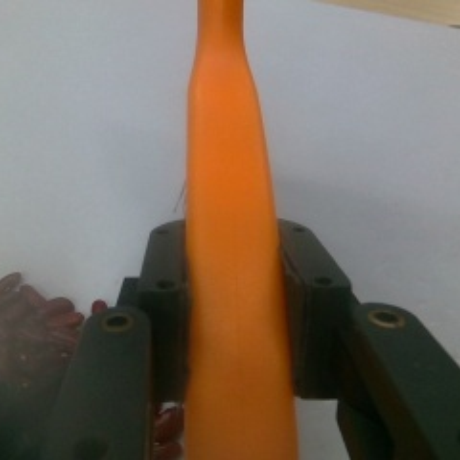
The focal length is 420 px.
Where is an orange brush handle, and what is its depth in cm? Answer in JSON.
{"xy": [240, 420], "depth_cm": 7.2}
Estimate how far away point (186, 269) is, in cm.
8.9
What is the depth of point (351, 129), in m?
0.221
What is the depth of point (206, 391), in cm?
7.5
